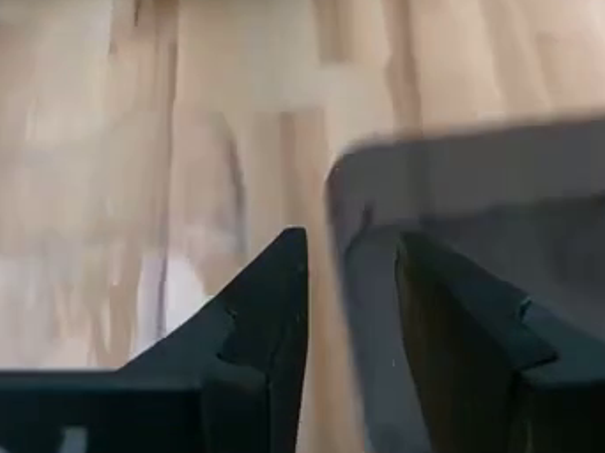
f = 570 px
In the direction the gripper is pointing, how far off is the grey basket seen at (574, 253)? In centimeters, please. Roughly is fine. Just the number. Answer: 17
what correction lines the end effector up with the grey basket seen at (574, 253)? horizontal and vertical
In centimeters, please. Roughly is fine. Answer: right 13, then down 10
